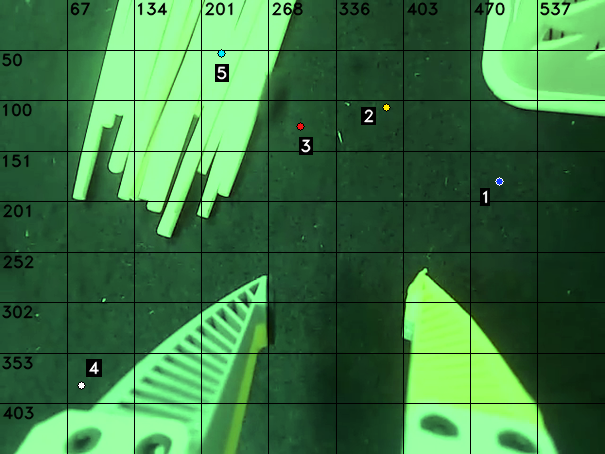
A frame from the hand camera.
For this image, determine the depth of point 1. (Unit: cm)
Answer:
15.7
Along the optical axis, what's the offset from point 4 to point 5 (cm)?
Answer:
2.7
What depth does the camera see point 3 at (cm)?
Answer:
17.5
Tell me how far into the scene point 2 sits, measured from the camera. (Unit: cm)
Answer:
17.2
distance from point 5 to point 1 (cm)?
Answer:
12.5
